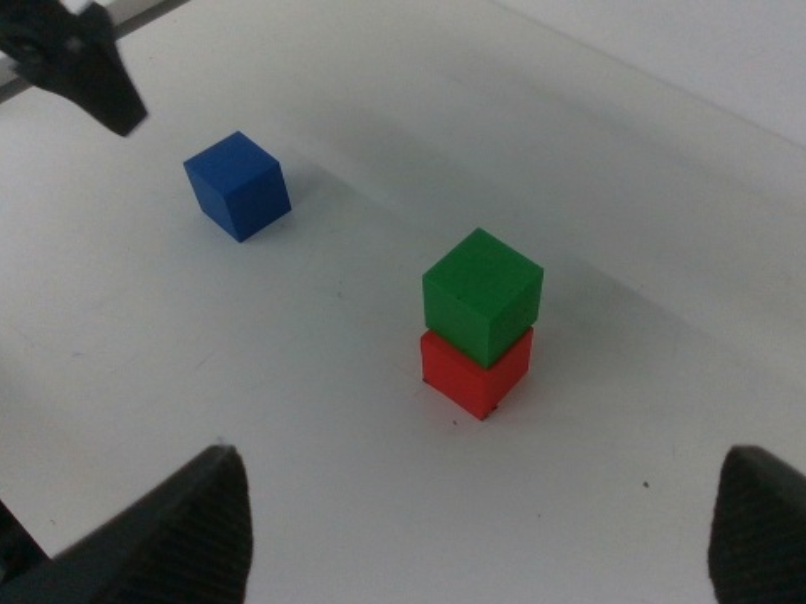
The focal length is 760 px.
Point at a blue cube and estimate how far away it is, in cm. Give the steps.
Pixel: (238, 184)
Opposite edges: (215, 143), (264, 228)
Size in the image = √((264 - 215)² + (228 - 143)²) = 98 px
True size ≈ 7.0 cm
Distance from the camera = focal length · true size / size in the image = 760 · 7.0 / 98 = 54.3 cm
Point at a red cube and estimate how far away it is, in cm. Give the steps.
Pixel: (475, 374)
Opposite edges: (423, 375), (526, 373)
Size in the image = √((526 - 423)² + (375 - 373)²) = 103 px
True size ≈ 6.5 cm
Distance from the camera = focal length · true size / size in the image = 760 · 6.5 / 103 = 48.0 cm
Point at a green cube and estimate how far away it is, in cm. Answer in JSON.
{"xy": [483, 293], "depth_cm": 40.5}
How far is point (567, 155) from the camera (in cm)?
62.8
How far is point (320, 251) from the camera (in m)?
0.56
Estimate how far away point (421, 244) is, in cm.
56.7
